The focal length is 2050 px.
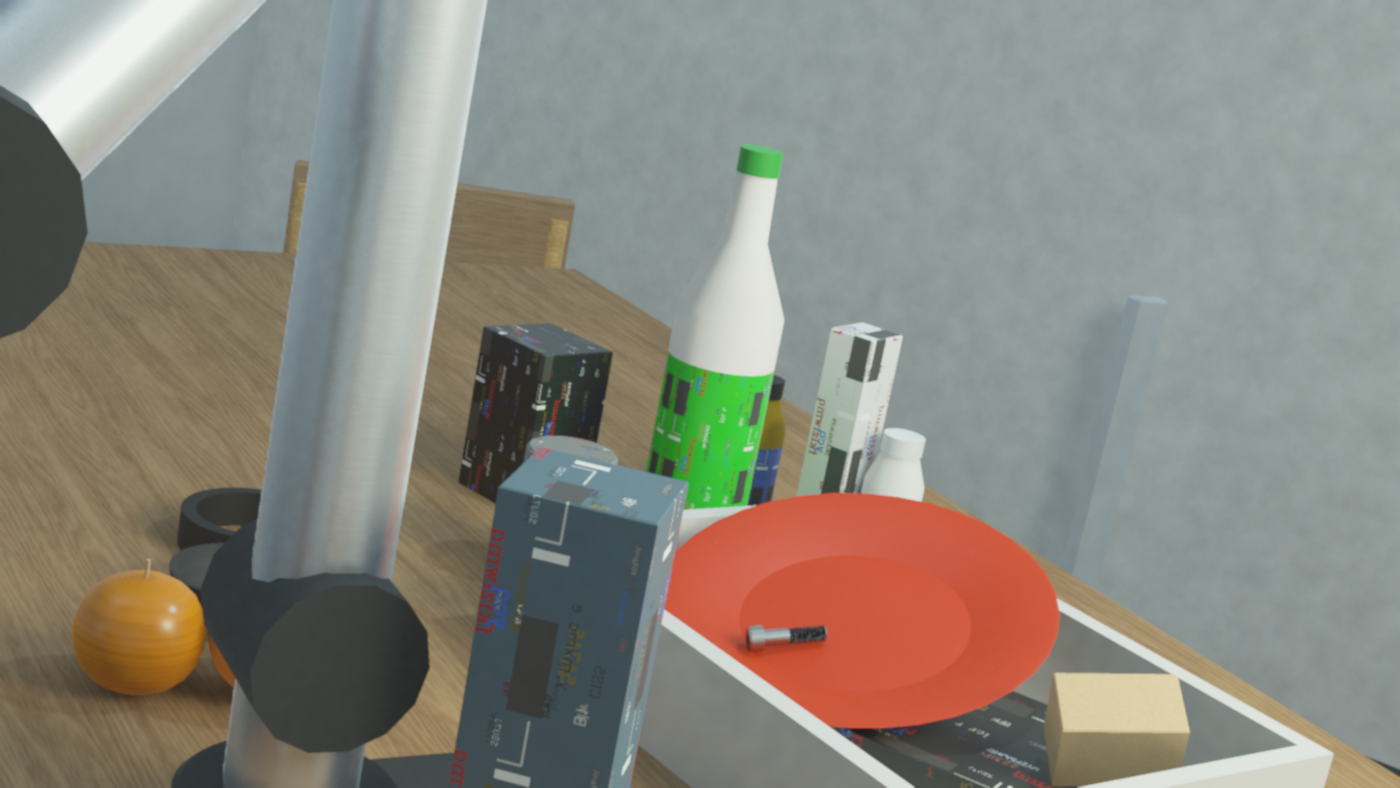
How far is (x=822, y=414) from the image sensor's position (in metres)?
1.465

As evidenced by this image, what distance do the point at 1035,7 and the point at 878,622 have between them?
295.8 cm

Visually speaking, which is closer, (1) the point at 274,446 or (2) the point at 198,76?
(1) the point at 274,446

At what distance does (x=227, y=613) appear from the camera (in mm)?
938

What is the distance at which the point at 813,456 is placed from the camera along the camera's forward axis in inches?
58.01

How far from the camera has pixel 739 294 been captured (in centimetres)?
140.2

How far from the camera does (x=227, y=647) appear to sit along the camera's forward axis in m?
0.937

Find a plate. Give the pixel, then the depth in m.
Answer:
(880, 602), 1.263 m

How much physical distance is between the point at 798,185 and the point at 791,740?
3.354 meters

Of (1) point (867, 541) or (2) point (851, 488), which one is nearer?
(1) point (867, 541)

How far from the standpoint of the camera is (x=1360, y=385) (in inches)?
147.89

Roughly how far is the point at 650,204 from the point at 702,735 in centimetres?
350.0

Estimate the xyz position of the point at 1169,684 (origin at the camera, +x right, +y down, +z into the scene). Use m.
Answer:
(0.258, 0.159, 1.124)

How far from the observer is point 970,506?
4.226 metres

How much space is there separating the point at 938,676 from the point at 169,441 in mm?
635

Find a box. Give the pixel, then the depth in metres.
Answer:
[1113,727], 1.101 metres

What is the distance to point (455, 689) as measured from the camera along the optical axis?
3.927ft

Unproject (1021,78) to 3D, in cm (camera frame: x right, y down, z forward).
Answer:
(63.5, -62.3, 404.5)

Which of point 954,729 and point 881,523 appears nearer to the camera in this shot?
point 954,729
